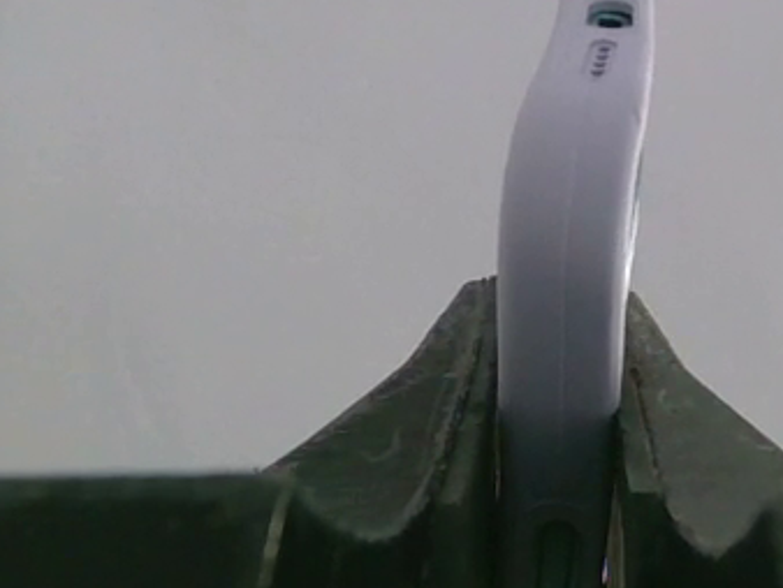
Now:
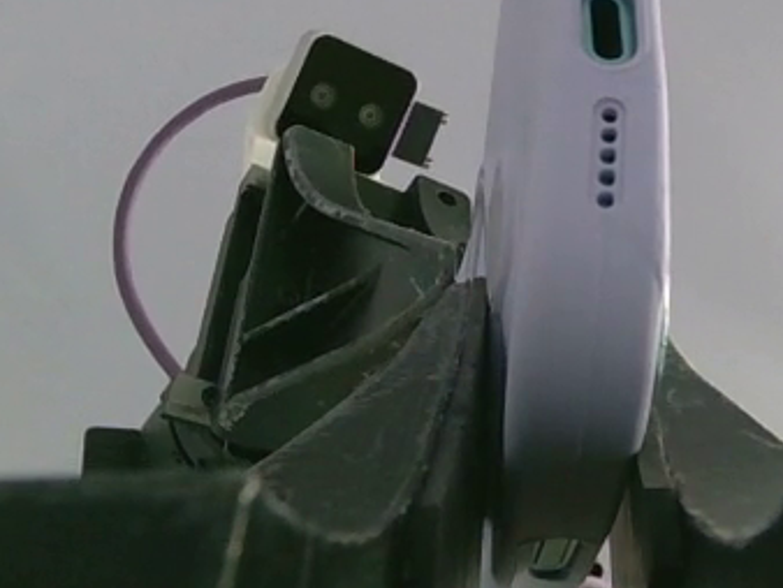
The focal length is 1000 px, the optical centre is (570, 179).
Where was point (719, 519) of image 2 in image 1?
on the gripper
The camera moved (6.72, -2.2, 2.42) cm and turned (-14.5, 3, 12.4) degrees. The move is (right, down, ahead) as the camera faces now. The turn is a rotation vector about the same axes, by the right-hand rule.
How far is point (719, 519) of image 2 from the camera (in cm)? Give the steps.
Match in image 1: it moves with the camera, so can't triangulate
Depth ~ 6.5 cm
